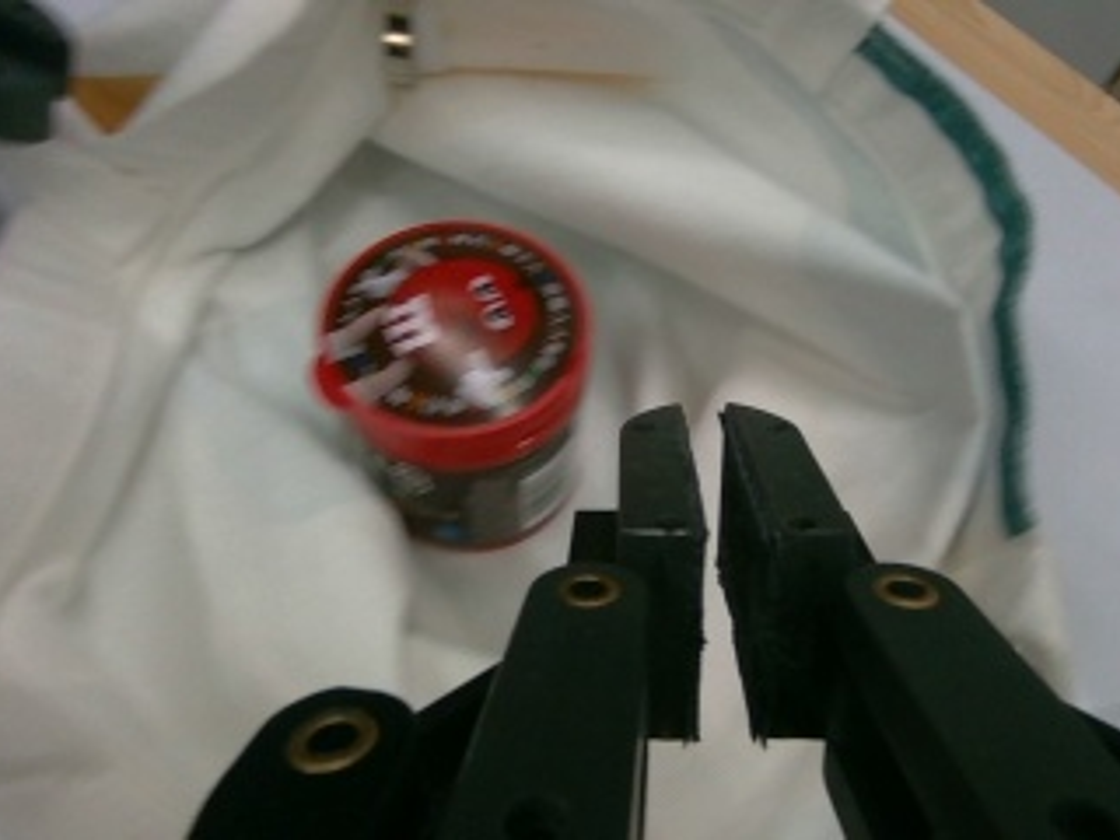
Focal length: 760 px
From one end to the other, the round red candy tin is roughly 88mm.
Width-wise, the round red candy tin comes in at 59mm.
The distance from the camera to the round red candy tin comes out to 172mm.
